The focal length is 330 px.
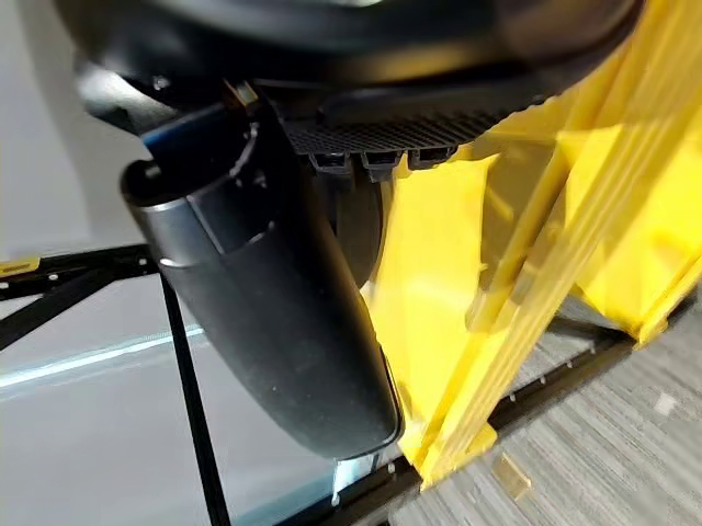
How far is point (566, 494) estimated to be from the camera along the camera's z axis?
787mm

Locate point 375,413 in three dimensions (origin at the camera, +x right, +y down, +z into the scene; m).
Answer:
(0.006, 0.033, 0.078)

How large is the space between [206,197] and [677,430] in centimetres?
95.1

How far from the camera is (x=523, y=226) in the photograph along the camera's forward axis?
13.1 cm

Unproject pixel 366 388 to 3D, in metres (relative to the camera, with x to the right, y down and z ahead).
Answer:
(0.004, 0.025, 0.073)

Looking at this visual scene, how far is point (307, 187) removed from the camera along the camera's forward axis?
2.36 inches

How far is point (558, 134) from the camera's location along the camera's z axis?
0.111m

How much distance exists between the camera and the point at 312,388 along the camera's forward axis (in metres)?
0.066

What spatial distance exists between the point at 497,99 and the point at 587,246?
3.69 inches

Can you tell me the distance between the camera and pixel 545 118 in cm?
11.3

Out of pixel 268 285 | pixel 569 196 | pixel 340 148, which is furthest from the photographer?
pixel 569 196

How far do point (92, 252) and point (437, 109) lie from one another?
65.8 cm

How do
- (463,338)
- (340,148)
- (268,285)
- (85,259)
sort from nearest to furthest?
(268,285) → (340,148) → (463,338) → (85,259)

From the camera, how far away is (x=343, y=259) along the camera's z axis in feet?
0.222

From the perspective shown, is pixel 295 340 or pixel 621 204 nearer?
pixel 295 340

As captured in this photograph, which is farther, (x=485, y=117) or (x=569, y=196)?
(x=569, y=196)

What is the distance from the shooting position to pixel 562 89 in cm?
6.3

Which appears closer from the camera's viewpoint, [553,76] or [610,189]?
[553,76]

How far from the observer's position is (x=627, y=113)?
94 millimetres

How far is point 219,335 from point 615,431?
961 millimetres

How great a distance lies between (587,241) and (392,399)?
0.326 feet

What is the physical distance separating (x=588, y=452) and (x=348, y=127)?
987 millimetres

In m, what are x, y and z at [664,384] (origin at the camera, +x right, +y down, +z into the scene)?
(0.642, 0.225, 0.670)
